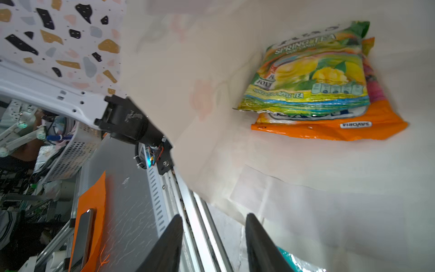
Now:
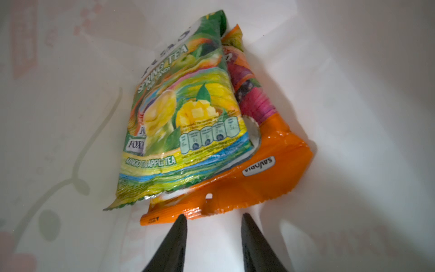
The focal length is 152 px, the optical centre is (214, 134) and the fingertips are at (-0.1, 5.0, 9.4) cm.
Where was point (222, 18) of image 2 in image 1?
[365, 28]
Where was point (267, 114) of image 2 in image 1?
[378, 97]
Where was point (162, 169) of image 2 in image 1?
[288, 99]
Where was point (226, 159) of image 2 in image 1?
[344, 105]
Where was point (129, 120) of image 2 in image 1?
[260, 68]
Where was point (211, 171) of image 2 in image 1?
[323, 112]
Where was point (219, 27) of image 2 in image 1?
[361, 33]
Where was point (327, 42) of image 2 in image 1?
out of view
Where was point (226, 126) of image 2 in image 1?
[353, 88]
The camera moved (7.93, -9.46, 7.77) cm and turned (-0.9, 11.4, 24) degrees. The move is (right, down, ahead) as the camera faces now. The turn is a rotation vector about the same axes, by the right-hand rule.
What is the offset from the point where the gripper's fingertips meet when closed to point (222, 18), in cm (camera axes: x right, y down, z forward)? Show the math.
Match in image 1: (365, 28)
Lens distortion: small
With the camera's turn undone = (365, 28) rotated by (0.9, -11.4, -24) degrees = (270, -3)
Parallax in x = 270 − 222 = 48 px
Pixels from centre = 270 − 214 = 56 px
Depth = (focal length × move right − pixels from centre × move ahead) ÷ parallax = (152 × 7.93 − 56 × 7.77) ÷ 48 = (1205.36 − 435.12) ÷ 48 = 770.24 ÷ 48 = 16.0 cm
Right of the camera ≈ 0.9 cm
Down from the camera ≈ -11.4 cm
Offset = (right, down, depth) − fingertips = (0.9, -11.4, 16.0) − (-0.1, 5.0, 9.4) = (1.0, -16.4, 6.6) cm
Would closing now pinch that exact spot? no
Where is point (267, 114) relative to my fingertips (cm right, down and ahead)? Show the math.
Match in image 1: (378, 97)
Lens distortion: small
With the camera's turn undone = (378, 97) rotated by (0.9, -11.4, -24) degrees = (301, 52)
Parallax in y = 52 − 114 = -62 px
Pixels from centre = 52 − 134 = -82 px
Depth = (focal length × move down − pixels from centre × move ahead) ÷ parallax = (152 × (-9.46) − (-82) × 7.77) ÷ (-62) = (-1437.92 − (-637.14)) ÷ (-62) = -800.78 ÷ (-62) = 12.9 cm
Right of the camera = (x − centre x) × depth ÷ focal length = (267 − 214) × 12.9 ÷ 152 = 4.5 cm
Down from the camera = (y − centre y) × depth ÷ focal length = (114 − 134) × 12.9 ÷ 152 = -1.7 cm
Offset = (right, down, depth) − fingertips = (4.5, -1.7, 12.9) − (-0.1, 5.0, 9.4) = (4.6, -6.7, 3.5) cm
Would closing now pinch that exact spot? no
